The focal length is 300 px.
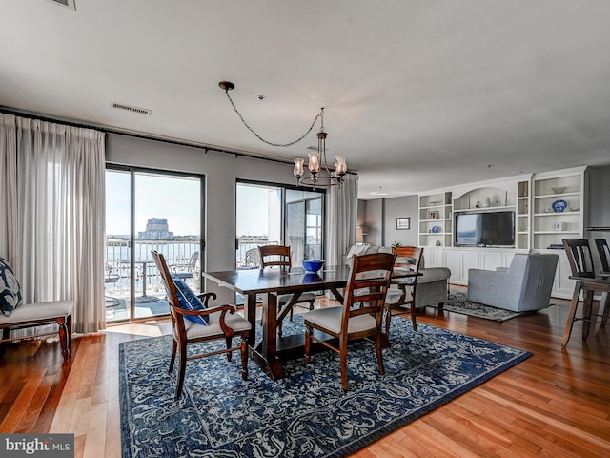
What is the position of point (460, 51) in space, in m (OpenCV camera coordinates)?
(1.09, -1.25, 2.12)

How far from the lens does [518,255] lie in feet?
14.5

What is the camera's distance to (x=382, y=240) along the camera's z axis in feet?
33.4

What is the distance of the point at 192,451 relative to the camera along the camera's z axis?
160 cm

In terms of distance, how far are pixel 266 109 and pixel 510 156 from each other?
13.5 feet

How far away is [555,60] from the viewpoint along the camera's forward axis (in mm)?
2219

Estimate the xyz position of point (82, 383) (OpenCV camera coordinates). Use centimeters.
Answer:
(-174, 121, 237)

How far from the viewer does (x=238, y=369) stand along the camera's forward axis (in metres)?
2.59

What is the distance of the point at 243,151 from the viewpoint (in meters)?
4.79

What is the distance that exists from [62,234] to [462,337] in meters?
4.71

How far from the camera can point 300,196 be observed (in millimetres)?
5773

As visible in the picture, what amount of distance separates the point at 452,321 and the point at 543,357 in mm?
1275

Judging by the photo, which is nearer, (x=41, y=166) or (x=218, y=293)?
(x=41, y=166)

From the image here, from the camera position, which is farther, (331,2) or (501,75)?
(501,75)

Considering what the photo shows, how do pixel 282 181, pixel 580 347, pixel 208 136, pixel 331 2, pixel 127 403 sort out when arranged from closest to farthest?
pixel 331 2
pixel 127 403
pixel 580 347
pixel 208 136
pixel 282 181

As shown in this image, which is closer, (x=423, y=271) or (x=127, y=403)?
(x=127, y=403)

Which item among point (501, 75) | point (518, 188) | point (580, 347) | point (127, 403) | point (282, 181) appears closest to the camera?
point (127, 403)

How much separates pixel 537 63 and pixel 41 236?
4935mm

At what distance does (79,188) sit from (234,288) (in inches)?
102

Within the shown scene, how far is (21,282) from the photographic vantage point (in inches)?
127

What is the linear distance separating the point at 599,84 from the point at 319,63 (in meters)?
2.41

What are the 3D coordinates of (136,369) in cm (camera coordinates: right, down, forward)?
(-144, 120, 258)

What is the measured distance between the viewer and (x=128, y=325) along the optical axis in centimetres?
385
